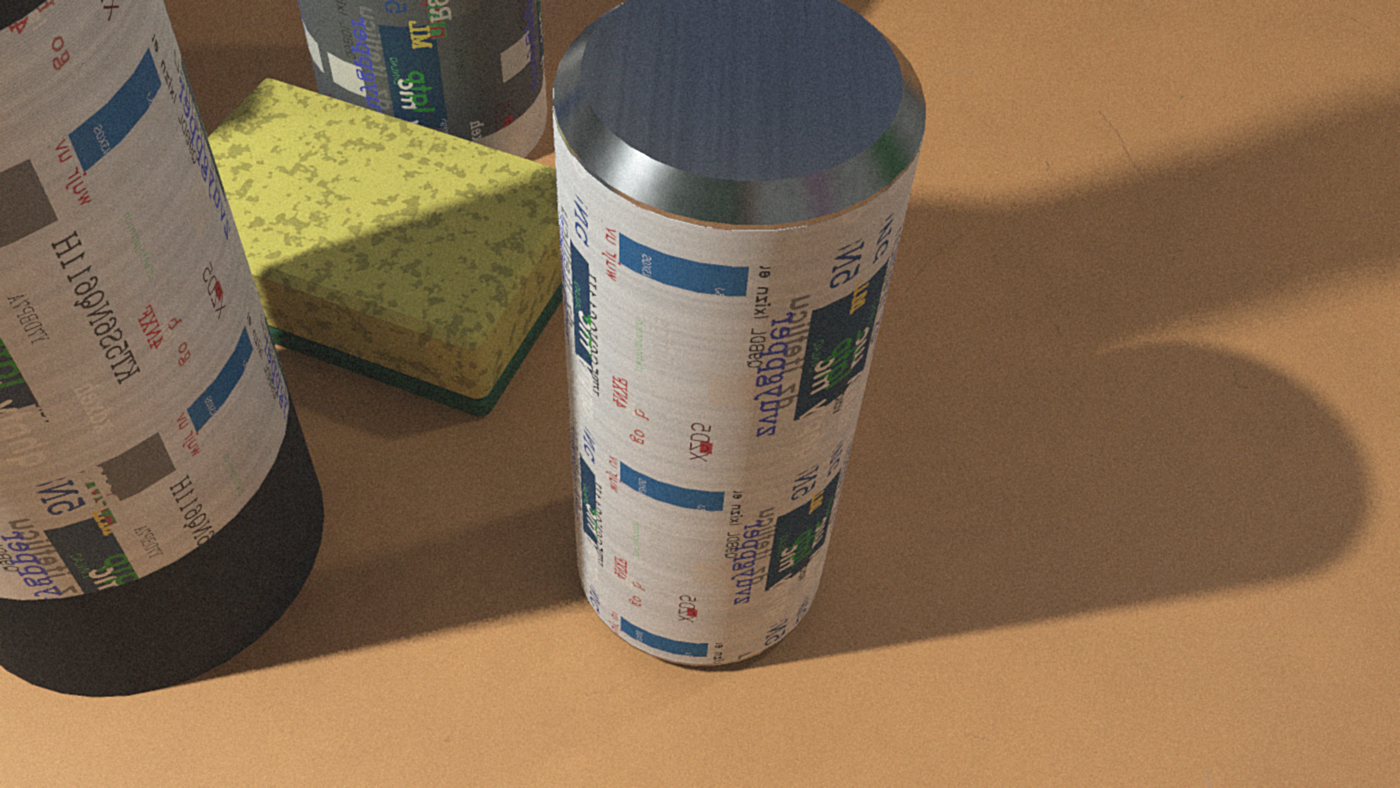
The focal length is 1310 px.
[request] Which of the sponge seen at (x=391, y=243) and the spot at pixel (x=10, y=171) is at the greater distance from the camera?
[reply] the sponge seen at (x=391, y=243)
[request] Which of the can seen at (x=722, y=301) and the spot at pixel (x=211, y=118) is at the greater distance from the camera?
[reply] the spot at pixel (x=211, y=118)
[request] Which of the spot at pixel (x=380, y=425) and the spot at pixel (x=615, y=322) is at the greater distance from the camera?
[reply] the spot at pixel (x=380, y=425)
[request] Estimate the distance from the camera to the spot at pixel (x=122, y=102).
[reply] about 179 mm
